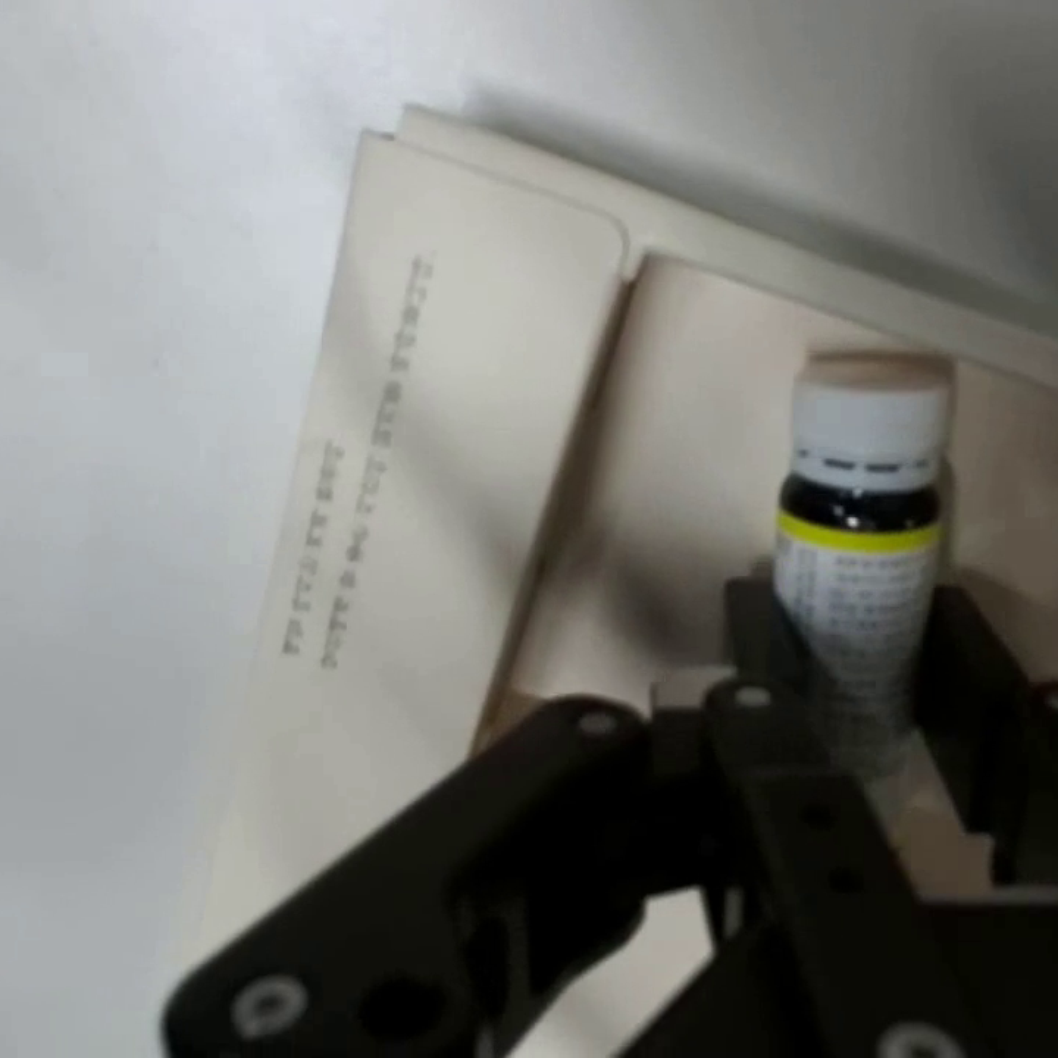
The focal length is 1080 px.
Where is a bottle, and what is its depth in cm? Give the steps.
Position in the image: (858, 579)
Edges: (774, 554), (937, 570)
Size in the image = sqrt((937 - 774)^2 + (570 - 554)^2) = 164 px
True size: about 2.3 cm
Distance from the camera = focal length * true size / size in the image = 1080 * 2.3 / 164 = 15.1 cm
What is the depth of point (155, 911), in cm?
21.4
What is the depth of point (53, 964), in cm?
21.9
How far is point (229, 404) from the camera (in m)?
0.175
